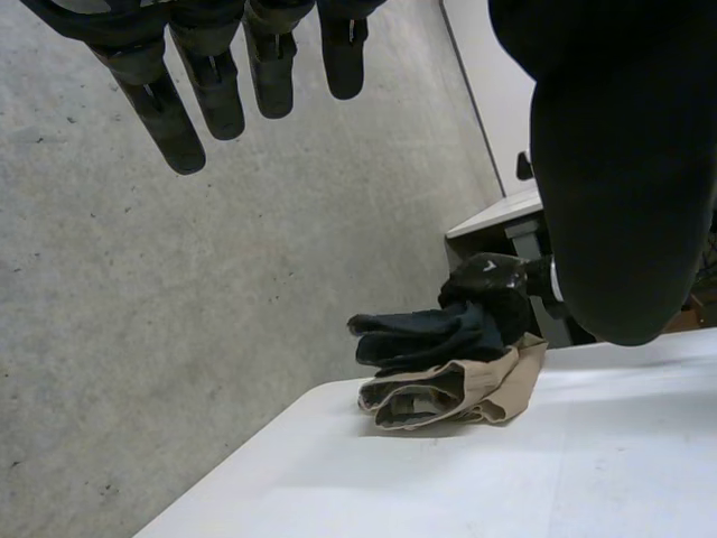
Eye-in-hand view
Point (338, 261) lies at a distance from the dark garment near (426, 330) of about 0.60m.
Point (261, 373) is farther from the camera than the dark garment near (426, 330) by 0.29m.
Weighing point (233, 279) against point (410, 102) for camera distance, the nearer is point (233, 279).
